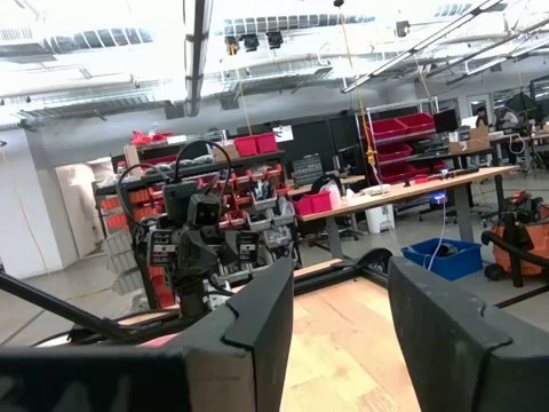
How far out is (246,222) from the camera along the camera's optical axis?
2.259 m

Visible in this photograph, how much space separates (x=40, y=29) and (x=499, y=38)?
17.098ft

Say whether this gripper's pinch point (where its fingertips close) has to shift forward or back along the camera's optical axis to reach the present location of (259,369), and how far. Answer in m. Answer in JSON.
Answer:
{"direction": "back", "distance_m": 0.047}

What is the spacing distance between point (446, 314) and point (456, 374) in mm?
11

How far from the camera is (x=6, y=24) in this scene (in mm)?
3321

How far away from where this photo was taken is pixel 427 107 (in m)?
5.027

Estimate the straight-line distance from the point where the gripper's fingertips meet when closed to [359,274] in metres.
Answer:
0.755

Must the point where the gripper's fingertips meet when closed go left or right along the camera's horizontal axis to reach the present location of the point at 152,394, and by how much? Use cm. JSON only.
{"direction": "left", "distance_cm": 3.1}

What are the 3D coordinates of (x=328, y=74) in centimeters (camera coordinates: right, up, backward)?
(72.7, 173.5, -485.9)

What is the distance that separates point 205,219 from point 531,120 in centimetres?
557.6

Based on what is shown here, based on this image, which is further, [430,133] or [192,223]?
[430,133]

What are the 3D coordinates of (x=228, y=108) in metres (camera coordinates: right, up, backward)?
(-0.616, 1.325, -5.082)

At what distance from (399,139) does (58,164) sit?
4.284m

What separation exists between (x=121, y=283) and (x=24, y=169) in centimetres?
324.0

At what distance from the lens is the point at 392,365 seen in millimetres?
461

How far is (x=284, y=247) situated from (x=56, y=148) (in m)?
4.048

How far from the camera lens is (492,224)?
8.424 ft

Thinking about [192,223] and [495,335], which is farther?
[192,223]

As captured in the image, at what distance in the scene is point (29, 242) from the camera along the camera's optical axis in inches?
192.57

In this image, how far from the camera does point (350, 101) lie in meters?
5.066

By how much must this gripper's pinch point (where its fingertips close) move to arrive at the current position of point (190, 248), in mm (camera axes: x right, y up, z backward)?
(-148, -48, -477)

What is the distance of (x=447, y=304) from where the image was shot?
7.0cm

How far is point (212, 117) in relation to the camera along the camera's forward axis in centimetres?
510.5

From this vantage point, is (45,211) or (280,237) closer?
(280,237)

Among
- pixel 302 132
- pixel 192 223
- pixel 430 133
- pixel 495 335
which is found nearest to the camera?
pixel 495 335

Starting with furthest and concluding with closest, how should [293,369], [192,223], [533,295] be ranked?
[533,295] → [192,223] → [293,369]

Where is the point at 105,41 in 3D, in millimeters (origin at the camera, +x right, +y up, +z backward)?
(-1535, 1501, -3495)
